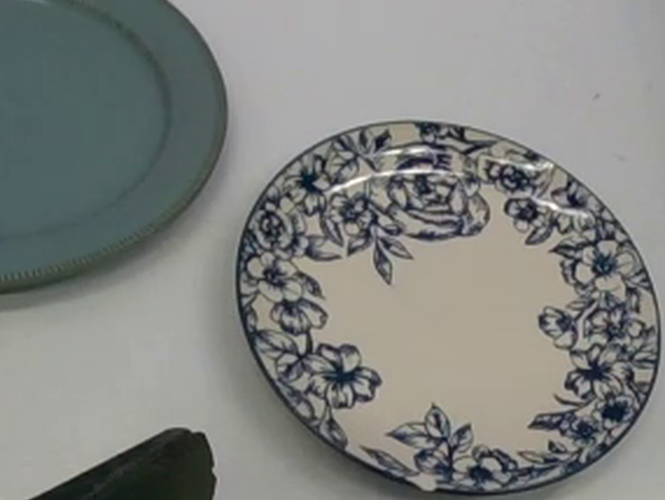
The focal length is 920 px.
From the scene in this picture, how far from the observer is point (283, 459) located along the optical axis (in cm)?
40.8

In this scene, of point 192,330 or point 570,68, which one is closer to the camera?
point 192,330

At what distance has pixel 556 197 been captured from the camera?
50.3 cm

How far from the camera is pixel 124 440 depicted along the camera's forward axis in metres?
0.404

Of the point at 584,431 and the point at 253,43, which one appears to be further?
the point at 253,43

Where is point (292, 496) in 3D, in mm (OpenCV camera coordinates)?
(-17, 107, 398)

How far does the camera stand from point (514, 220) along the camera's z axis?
498 millimetres

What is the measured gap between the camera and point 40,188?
1.523 feet

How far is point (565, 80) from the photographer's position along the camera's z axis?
583 mm

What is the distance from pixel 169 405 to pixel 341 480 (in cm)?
8.3

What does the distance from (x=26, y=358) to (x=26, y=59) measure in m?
0.170

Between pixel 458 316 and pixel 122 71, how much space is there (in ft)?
0.715

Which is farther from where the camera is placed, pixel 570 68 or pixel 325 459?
pixel 570 68

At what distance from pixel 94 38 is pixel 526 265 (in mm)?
258

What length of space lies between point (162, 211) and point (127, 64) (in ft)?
0.343

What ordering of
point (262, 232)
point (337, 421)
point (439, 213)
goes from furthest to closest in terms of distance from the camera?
point (439, 213), point (262, 232), point (337, 421)

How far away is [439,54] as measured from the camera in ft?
1.893

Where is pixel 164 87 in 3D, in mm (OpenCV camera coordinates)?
(-85, -83, 507)

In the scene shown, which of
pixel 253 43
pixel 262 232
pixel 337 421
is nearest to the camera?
pixel 337 421

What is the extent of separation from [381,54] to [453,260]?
155 millimetres

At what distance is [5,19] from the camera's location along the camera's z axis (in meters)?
0.522

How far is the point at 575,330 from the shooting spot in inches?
18.23

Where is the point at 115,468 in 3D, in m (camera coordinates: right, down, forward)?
(-0.029, 0.030, 0.128)
